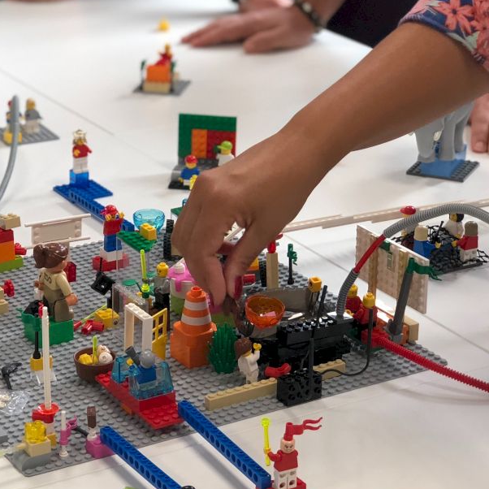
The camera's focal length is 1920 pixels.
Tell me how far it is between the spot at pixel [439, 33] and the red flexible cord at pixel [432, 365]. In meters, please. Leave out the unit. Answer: 0.29
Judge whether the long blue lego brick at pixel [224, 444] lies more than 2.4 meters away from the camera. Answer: No.
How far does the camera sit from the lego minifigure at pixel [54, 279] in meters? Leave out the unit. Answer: 1.66
